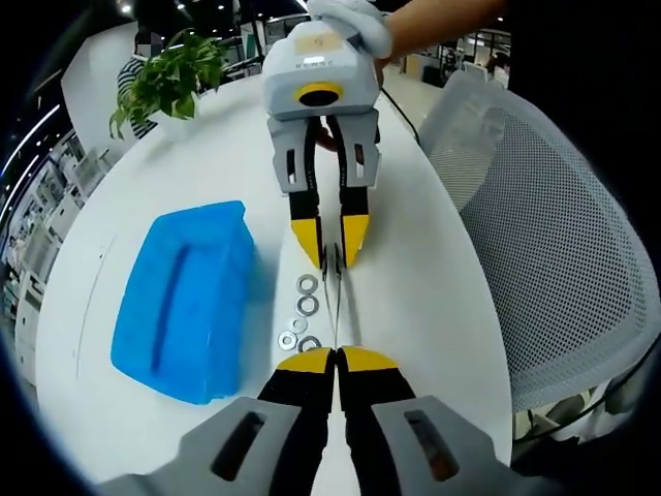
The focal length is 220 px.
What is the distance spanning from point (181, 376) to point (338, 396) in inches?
5.51

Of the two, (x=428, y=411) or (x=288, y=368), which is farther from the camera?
(x=288, y=368)

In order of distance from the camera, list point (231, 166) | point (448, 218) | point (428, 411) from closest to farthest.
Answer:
point (428, 411) → point (448, 218) → point (231, 166)

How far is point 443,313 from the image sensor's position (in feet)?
0.538

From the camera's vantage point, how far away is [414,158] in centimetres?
29.8

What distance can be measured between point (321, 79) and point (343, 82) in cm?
1.2

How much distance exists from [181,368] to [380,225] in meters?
0.244

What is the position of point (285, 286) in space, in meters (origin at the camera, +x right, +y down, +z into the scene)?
(-0.044, 0.033, 0.189)

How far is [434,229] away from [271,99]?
0.640ft

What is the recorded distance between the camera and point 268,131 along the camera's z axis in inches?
15.46

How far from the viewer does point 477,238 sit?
23.5 cm

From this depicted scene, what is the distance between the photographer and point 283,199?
257 millimetres

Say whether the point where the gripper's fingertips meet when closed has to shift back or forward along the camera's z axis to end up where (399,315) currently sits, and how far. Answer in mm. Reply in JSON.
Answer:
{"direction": "forward", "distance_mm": 52}

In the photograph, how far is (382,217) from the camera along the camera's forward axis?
0.230 meters

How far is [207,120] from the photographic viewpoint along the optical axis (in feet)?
1.804

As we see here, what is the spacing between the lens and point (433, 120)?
0.308 meters

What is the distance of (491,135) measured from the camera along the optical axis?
21.5 centimetres

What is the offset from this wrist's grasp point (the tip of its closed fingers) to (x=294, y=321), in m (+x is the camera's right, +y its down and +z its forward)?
(-0.037, 0.001, 0.055)

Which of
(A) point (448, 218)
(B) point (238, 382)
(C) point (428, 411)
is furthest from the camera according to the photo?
(A) point (448, 218)

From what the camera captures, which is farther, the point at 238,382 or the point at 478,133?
the point at 478,133

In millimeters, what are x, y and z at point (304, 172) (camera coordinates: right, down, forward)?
(-24, -60, 162)

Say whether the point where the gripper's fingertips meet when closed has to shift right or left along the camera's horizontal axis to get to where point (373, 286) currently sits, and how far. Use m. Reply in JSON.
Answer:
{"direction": "right", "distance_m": 0.029}

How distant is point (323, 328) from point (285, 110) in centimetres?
16.2

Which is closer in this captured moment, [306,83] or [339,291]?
[306,83]

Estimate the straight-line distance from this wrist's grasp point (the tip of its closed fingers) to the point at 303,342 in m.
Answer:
0.054

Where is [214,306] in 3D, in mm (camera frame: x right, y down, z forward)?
(-81, 38, 127)

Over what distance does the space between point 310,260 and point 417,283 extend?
10.1 centimetres
